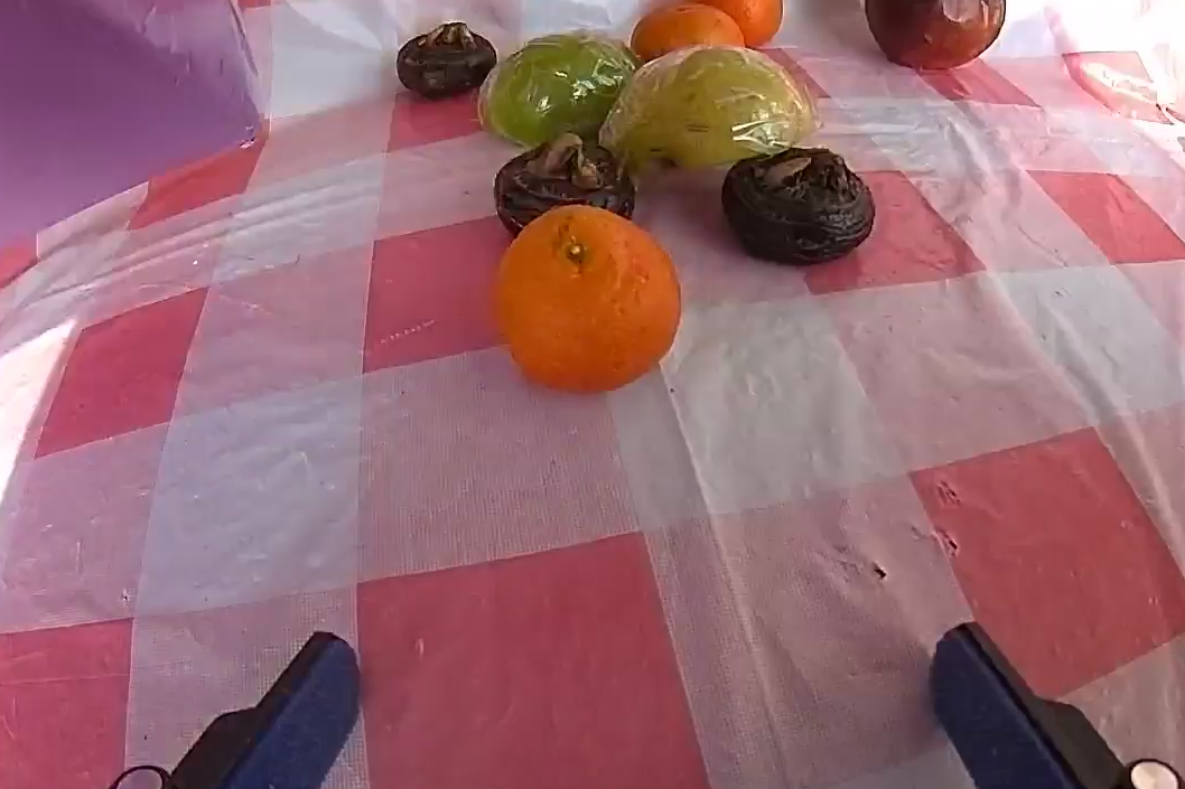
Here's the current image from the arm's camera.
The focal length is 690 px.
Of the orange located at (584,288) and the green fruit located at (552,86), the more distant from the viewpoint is the green fruit.
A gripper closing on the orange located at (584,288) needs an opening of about 3.8 cm.
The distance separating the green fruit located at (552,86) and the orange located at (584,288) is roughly 11.0 cm.
